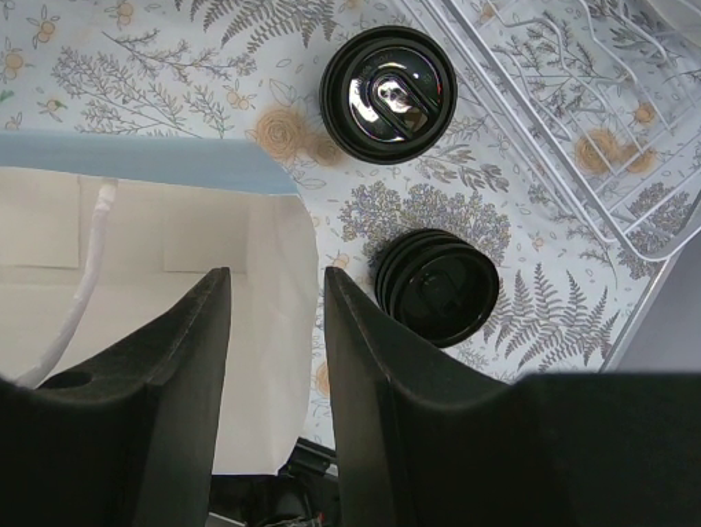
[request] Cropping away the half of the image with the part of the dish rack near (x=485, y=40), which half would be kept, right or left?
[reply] left
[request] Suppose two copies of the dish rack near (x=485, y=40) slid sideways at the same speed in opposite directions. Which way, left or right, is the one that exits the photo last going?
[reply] left
